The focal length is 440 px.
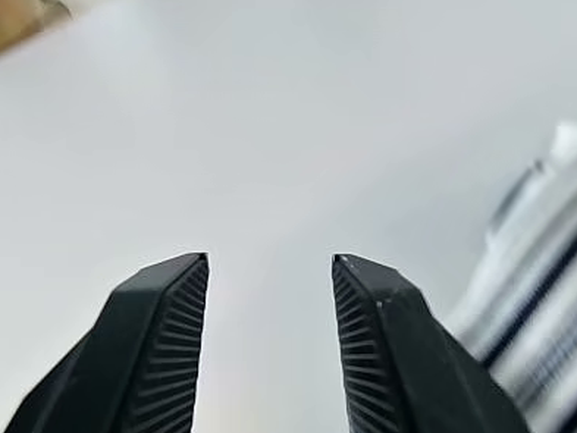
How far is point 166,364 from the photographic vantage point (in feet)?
0.221

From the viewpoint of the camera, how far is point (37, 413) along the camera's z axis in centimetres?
5.6

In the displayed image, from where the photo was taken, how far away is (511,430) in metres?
0.055

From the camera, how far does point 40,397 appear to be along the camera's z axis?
58 mm

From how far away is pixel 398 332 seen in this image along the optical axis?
65 millimetres

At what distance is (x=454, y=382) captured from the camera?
58mm
